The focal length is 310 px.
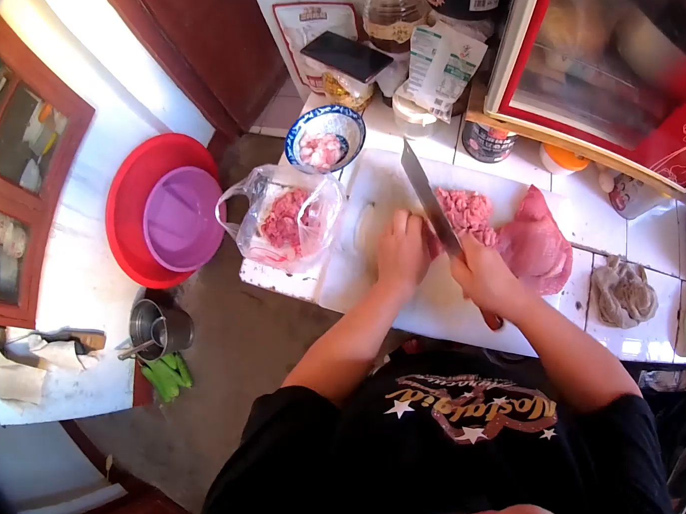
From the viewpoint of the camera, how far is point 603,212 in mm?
443

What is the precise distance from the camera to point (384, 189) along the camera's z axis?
0.52 m

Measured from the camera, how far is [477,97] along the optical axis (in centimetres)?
37.6

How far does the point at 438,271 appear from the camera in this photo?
1.569ft

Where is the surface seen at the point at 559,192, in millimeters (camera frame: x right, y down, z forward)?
(413, -125, 474)

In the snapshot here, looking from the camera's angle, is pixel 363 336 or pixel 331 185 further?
pixel 331 185

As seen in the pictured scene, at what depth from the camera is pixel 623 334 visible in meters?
0.39

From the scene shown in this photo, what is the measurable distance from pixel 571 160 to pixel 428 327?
40.4 centimetres

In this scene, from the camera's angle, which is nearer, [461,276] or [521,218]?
[461,276]

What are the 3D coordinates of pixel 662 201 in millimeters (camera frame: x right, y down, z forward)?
(597, -102, 330)

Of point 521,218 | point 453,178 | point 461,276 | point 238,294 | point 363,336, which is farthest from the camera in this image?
point 238,294

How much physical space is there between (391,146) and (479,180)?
6.96 inches

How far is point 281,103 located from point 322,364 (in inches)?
72.84

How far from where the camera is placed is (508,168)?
0.50 m

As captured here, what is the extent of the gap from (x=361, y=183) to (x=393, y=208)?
7.5 cm

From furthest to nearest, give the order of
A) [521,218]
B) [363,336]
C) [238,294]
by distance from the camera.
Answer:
[238,294] > [521,218] > [363,336]

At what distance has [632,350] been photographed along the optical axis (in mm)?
379

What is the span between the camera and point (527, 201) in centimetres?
44.4

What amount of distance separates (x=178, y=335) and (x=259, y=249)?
1363 mm

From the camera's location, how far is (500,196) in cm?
47.1

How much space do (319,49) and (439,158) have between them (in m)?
0.33

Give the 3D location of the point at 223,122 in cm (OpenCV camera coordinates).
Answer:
(-70.9, -74.0, 152.4)
